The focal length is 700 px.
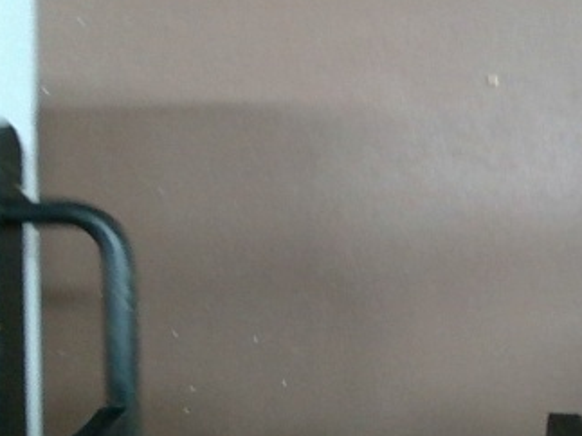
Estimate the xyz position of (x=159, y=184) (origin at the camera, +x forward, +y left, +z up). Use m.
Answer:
(0.342, 0.061, 0.016)

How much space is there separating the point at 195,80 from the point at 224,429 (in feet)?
0.547

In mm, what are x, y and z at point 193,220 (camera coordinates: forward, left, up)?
(342, 45, -1)

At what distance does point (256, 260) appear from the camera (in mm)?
341

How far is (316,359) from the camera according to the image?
33.8 cm

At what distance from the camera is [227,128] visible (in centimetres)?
34.5

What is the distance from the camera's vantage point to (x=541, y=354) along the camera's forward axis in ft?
1.115

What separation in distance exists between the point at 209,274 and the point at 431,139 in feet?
0.417

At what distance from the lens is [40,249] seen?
339 mm

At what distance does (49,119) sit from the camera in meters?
0.344

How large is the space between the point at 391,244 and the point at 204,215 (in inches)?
3.60

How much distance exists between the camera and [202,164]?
0.343m

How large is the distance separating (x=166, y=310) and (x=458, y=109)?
0.569 feet

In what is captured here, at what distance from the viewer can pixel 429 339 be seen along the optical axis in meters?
0.340

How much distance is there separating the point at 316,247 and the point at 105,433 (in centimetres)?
20.4

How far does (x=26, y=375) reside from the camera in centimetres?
17.0

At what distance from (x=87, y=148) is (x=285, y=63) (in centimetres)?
10.2

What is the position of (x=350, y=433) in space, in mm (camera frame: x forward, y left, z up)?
(336, -29, -103)
